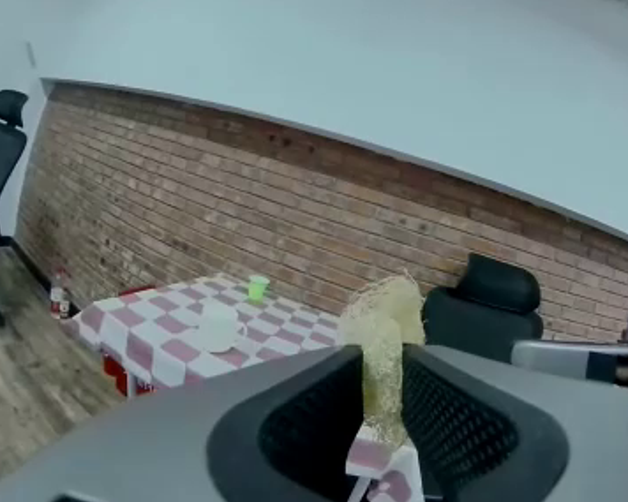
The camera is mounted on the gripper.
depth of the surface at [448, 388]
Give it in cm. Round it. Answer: About 8 cm.
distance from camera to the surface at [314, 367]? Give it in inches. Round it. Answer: About 4 in.
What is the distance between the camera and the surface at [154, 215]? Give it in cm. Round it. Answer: Its depth is about 132 cm.
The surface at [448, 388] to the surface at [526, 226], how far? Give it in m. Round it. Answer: Around 1.16 m.
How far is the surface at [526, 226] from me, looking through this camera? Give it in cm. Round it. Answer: Roughly 88 cm from the viewpoint.
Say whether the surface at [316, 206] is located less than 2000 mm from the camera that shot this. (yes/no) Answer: Yes.
